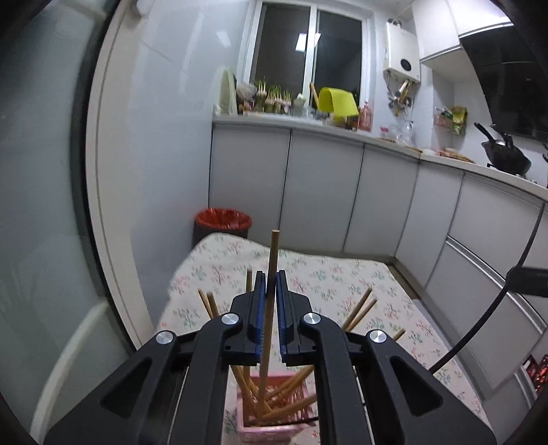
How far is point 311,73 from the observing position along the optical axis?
1390mm

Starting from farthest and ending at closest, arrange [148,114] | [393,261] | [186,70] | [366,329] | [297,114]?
[297,114] > [393,261] > [186,70] > [148,114] > [366,329]

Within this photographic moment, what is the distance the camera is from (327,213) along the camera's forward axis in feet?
3.675

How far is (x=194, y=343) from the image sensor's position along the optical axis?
0.063 meters

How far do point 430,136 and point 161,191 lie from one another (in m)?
1.709

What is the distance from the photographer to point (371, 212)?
1.113 m

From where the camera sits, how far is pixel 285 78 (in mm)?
1413

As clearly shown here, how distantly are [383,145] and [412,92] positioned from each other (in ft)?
3.173

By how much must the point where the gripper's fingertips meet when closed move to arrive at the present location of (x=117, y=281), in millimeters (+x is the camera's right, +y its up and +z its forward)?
(-209, -41, 96)

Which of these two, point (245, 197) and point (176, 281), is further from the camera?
point (245, 197)

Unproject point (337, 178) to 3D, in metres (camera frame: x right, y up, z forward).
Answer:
(0.351, 0.252, 1.048)

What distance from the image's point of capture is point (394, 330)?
14.68 inches

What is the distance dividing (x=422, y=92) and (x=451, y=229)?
1.229 meters

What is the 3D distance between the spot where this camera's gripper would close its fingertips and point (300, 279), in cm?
42.4

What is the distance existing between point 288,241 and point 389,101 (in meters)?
1.432

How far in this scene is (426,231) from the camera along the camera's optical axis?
3.032ft

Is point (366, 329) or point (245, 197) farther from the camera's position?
point (245, 197)

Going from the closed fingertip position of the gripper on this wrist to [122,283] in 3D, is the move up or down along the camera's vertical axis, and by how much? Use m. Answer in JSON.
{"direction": "down", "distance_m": 0.046}

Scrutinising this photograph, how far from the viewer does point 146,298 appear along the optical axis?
1.668 ft

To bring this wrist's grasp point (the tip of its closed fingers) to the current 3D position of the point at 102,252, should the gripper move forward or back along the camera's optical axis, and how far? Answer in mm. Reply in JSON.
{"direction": "forward", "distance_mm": 64}

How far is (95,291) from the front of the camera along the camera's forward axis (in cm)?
19.6

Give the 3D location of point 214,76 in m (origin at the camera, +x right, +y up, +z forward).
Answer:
(-0.269, 0.728, 0.808)

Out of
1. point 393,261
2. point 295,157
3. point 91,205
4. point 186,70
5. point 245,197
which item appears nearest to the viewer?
point 91,205

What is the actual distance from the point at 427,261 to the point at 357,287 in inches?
27.85

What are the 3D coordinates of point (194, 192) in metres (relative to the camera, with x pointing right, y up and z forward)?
(-0.329, 0.148, 0.869)

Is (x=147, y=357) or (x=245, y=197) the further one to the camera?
(x=245, y=197)

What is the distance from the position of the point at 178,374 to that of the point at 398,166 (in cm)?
128.4
